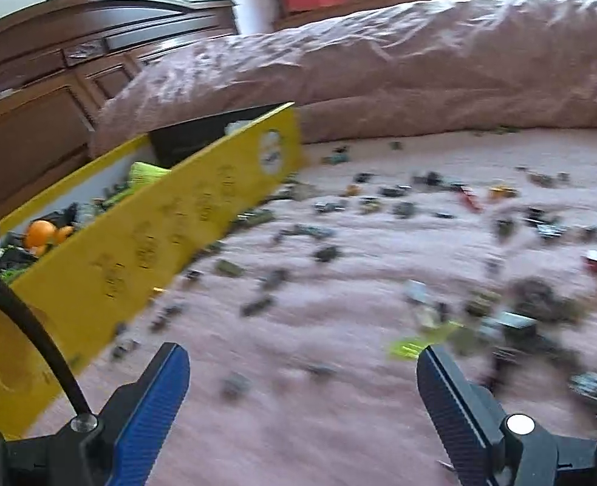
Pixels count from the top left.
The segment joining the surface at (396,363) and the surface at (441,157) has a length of 29.6 cm.
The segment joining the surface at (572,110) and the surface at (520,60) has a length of 11.9 cm.
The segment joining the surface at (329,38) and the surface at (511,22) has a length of 34.8 cm.
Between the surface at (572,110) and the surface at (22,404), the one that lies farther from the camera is the surface at (572,110).
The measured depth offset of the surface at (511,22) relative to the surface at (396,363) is 27.5 cm.
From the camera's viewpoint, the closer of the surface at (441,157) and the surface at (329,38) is the surface at (441,157).
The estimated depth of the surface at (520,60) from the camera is 42.5 cm.
